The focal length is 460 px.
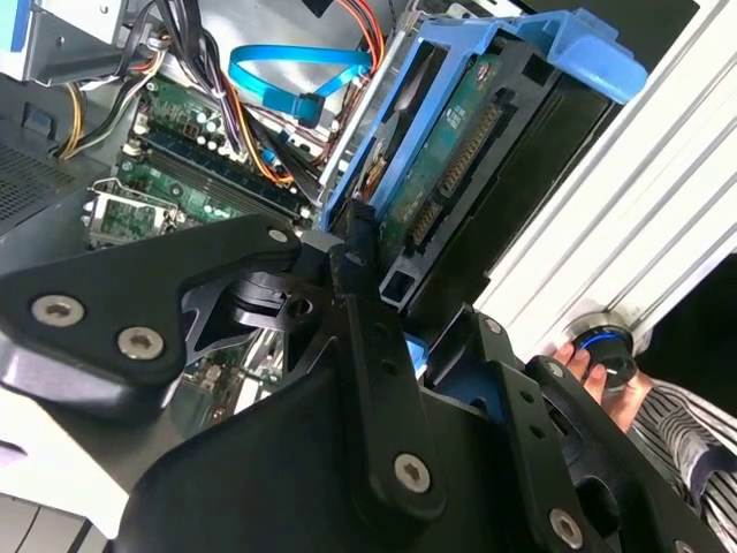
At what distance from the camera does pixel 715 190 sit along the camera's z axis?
16.07 inches

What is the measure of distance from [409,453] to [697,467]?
550 mm

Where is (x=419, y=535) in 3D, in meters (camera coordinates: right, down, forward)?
(0.007, 0.035, 0.060)

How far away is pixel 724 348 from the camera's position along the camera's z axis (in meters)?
0.65

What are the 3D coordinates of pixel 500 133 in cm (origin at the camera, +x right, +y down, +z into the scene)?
(3.1, -3.3, 10.7)

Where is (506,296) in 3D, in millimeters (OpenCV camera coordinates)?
(143, 23, 468)

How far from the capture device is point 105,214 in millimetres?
393

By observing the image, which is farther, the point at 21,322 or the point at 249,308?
the point at 249,308

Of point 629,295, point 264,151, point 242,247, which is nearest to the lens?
point 242,247

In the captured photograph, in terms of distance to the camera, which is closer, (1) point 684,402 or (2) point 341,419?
(2) point 341,419

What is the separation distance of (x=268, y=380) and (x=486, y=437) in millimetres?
442

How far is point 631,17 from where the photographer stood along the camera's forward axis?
19.1 cm

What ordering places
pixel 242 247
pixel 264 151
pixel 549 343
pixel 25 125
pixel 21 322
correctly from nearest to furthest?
pixel 21 322 → pixel 242 247 → pixel 264 151 → pixel 25 125 → pixel 549 343

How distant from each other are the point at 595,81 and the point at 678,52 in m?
0.35

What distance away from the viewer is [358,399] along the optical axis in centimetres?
7.1

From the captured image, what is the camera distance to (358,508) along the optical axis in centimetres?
6.1

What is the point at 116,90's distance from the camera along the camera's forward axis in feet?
1.18

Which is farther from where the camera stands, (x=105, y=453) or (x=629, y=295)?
(x=629, y=295)

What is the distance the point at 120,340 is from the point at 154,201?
14.41 inches

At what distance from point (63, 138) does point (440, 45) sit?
1.176 ft

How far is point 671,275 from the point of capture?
0.45m

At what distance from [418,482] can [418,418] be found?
12 millimetres

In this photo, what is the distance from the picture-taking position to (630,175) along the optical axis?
1.323 ft
